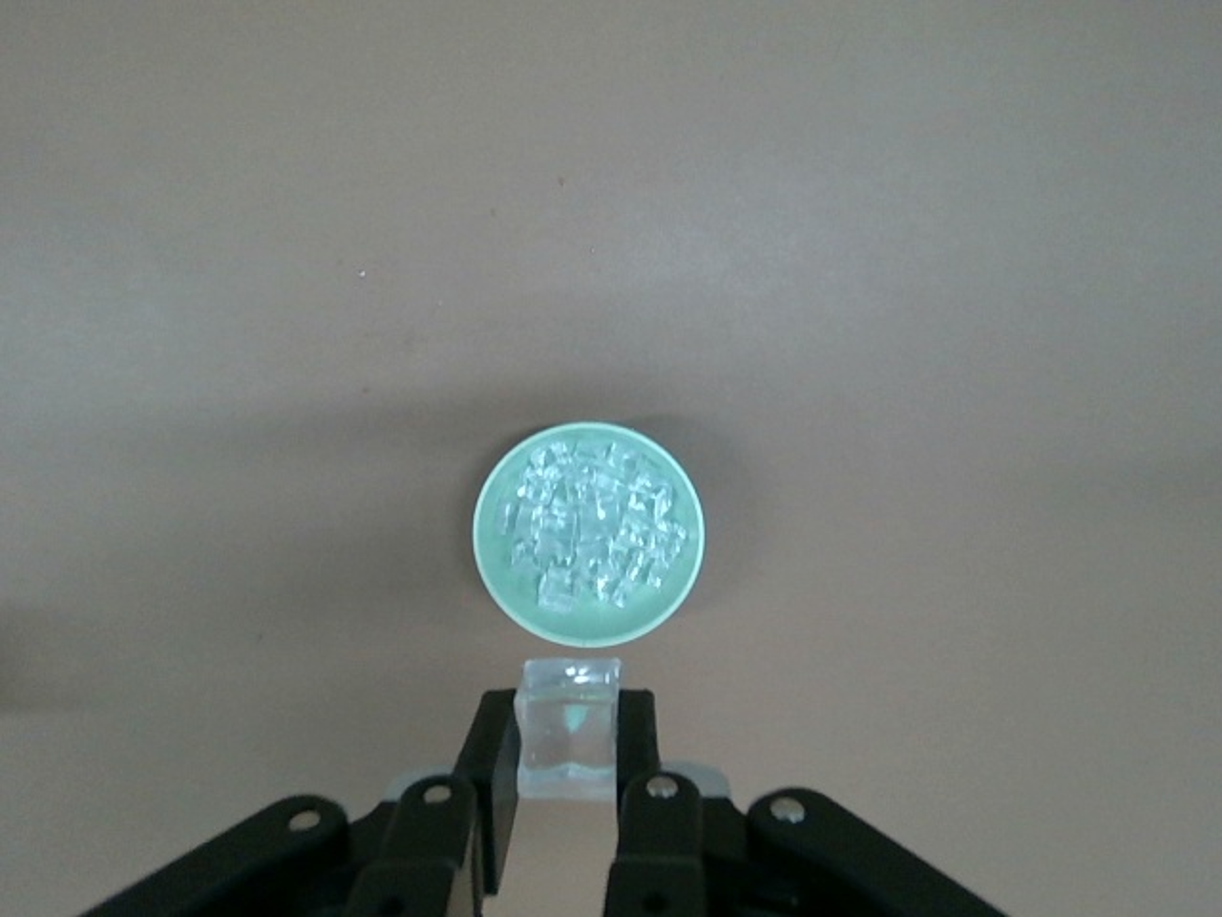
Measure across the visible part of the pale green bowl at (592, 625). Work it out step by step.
Physical size ≈ 13.5 cm
Edges: (474, 534), (703, 534)
Size in pixels = 703 - 474 = 229 px
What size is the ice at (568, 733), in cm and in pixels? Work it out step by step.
Physical size ≈ 2.6 cm
Edges: (568, 660), (568, 797)
Size in pixels = 797 - 660 = 137 px
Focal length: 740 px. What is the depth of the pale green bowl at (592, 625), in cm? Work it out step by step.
Depth = focal length × physical size / size in pixels = 740 × 13.5 / 229 = 43.6 cm
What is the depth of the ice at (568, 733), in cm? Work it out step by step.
Depth = focal length × physical size / size in pixels = 740 × 2.6 / 137 = 14.0 cm
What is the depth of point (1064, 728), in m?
0.50
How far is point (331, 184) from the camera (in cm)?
44.5
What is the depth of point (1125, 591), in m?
0.49
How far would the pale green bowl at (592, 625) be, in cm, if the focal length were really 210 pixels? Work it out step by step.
Depth = focal length × physical size / size in pixels = 210 × 13.5 / 229 = 12.4 cm
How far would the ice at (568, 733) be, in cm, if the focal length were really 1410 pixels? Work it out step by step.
Depth = focal length × physical size / size in pixels = 1410 × 2.6 / 137 = 26.8 cm
